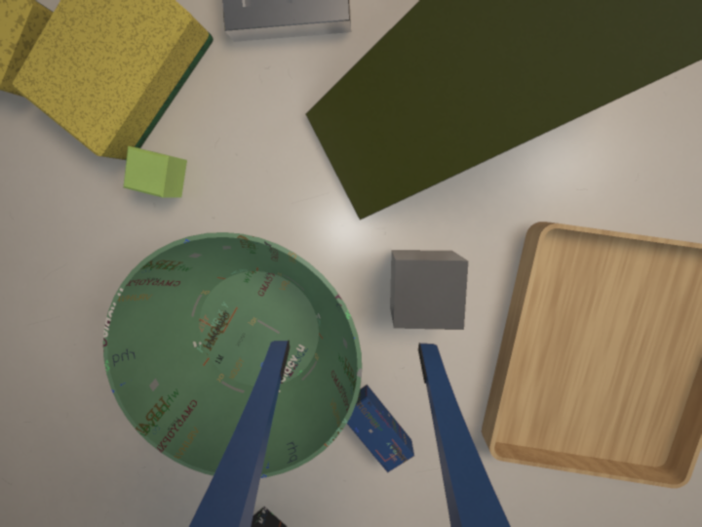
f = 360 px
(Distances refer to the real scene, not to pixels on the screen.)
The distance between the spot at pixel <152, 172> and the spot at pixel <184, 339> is 115 millimetres.
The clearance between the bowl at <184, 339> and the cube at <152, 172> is 39 millimetres.
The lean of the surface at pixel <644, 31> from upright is 48 degrees.
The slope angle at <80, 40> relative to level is 0 degrees.
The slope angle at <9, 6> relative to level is 0 degrees.
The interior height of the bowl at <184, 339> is 53 millimetres.
